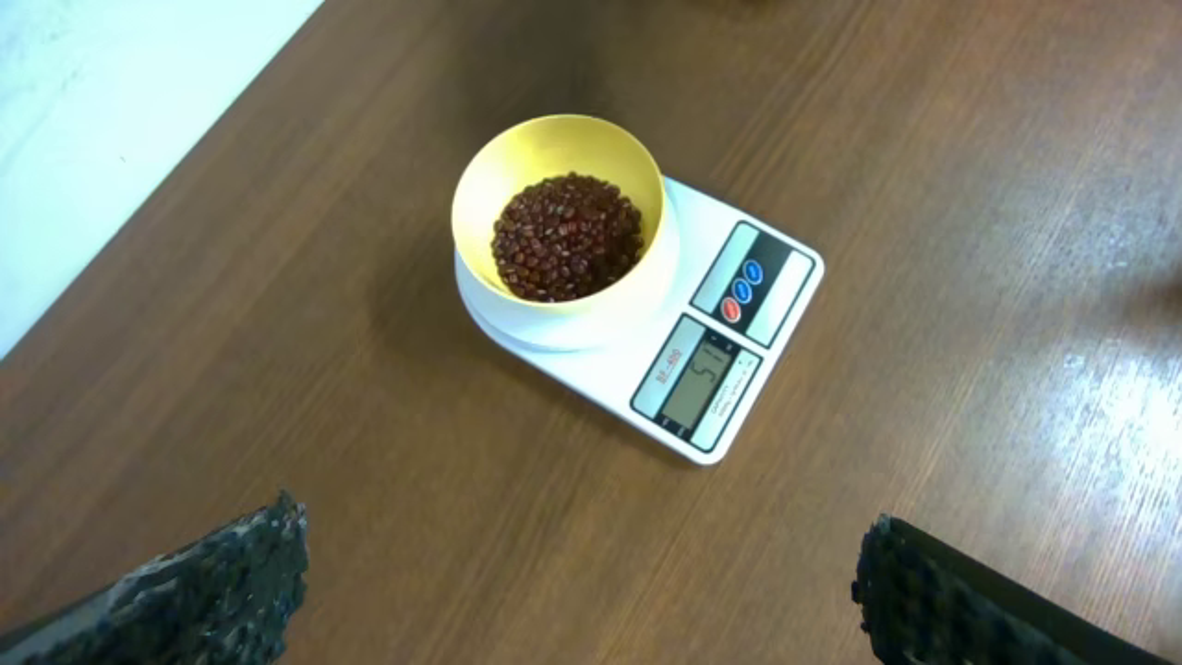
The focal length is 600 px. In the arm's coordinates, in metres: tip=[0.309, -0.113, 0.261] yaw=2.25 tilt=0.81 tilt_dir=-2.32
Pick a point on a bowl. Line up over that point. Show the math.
Bowl: at (560, 145)
Going straight down, the gripper lands at: (661, 549)
Error right in the image ≈ -0.050 m
Error up in the image ≈ 0.228 m
Image right, in the arm's axes = (cos(yaw), sin(yaw)) = (cos(2.25), sin(2.25)) = (-0.628, 0.778)
Image up, in the arm's axes = (-sin(yaw), cos(yaw)) = (-0.778, -0.628)
Move = error right × image right + error up × image up = -0.050 × (-0.628, 0.778) + 0.228 × (-0.778, -0.628) = (-0.146, -0.182) m
New position = tip + move = (0.309, -0.113) + (-0.146, -0.182) = (0.163, -0.295) m
Length of the move = √((-0.146)² + (-0.182)²) = 0.233 m
Lined up already (within 0.02 m)? 0.233 ≥ 0.02, so no
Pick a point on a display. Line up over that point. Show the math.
Display: at (704, 372)
Going straight down, the gripper lands at: (661, 549)
Error right in the image ≈ 0.030 m
Error up in the image ≈ 0.101 m
Image right, in the arm's axes = (cos(yaw), sin(yaw)) = (cos(2.25), sin(2.25)) = (-0.628, 0.778)
Image up, in the arm's axes = (-sin(yaw), cos(yaw)) = (-0.778, -0.628)
Move = error right × image right + error up × image up = 0.030 × (-0.628, 0.778) + 0.101 × (-0.778, -0.628) = (-0.097, -0.040) m
New position = tip + move = (0.309, -0.113) + (-0.097, -0.040) = (0.212, -0.153) m
Length of the move = √((-0.097)² + (-0.040)²) = 0.105 m
Lined up already (within 0.02 m)? 0.105 ≥ 0.02, so no
